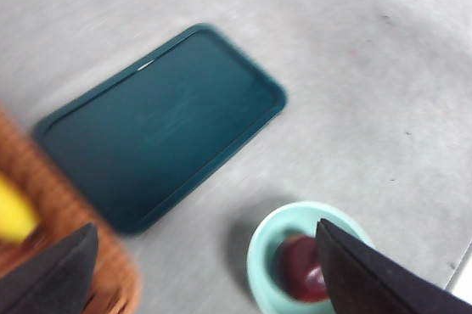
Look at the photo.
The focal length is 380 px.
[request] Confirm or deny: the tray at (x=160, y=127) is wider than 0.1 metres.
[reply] Yes
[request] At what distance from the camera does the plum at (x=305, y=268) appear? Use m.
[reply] About 0.342 metres
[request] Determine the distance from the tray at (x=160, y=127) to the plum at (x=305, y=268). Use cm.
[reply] About 21.1 centimetres
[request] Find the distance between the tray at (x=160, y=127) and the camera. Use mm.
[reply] About 435 millimetres
